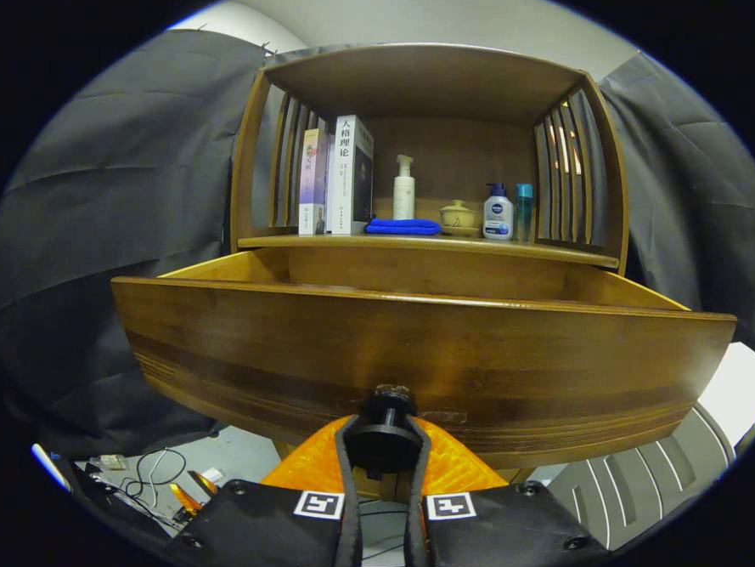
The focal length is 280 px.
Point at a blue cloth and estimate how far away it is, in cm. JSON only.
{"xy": [381, 227], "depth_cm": 48.3}
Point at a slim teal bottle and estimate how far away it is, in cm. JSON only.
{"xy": [525, 199], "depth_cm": 47.3}
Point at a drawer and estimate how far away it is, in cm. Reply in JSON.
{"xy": [551, 360], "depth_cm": 13.1}
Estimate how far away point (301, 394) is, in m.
0.155
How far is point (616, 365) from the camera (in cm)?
12.5
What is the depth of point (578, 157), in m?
0.336
